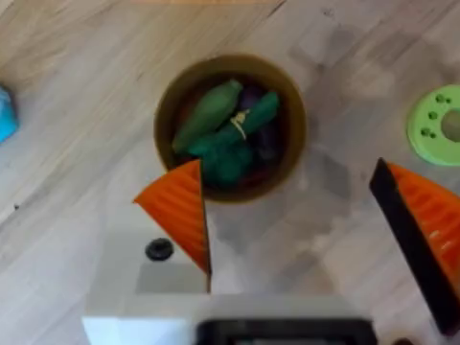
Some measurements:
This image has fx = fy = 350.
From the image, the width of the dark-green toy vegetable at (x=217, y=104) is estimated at 3 cm.
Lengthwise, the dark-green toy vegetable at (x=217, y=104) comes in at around 9 cm.
